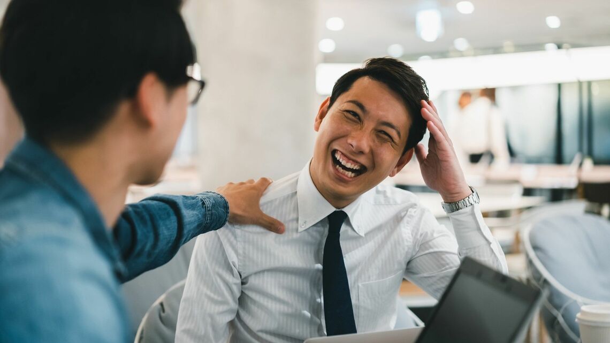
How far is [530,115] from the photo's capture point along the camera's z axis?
11.1m

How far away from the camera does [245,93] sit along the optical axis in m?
3.64

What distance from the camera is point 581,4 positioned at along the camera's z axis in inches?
300

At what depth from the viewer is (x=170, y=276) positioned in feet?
5.93

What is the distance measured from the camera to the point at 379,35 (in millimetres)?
9359

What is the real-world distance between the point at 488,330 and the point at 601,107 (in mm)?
11266

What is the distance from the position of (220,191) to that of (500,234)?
3.86 meters

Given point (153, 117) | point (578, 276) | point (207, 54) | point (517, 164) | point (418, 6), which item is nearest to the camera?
point (153, 117)

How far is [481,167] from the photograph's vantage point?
9.06 metres

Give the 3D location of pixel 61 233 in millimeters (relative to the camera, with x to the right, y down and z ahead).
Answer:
(-234, 59, 533)

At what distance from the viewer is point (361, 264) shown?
1.45 m

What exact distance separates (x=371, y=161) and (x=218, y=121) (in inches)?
97.6

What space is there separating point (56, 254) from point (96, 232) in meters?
0.10

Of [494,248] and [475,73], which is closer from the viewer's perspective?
[494,248]

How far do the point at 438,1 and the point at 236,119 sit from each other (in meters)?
4.58

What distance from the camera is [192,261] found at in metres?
1.43

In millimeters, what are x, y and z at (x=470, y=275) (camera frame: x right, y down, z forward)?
(255, 161, 853)

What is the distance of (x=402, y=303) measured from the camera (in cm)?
174

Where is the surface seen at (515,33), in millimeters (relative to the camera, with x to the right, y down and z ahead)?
(3548, -2323, 9352)

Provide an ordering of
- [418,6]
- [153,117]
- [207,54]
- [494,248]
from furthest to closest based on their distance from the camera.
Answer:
[418,6]
[207,54]
[494,248]
[153,117]

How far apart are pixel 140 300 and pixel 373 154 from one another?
0.87m

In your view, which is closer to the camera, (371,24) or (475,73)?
(371,24)

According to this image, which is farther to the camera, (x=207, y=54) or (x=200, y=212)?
(x=207, y=54)
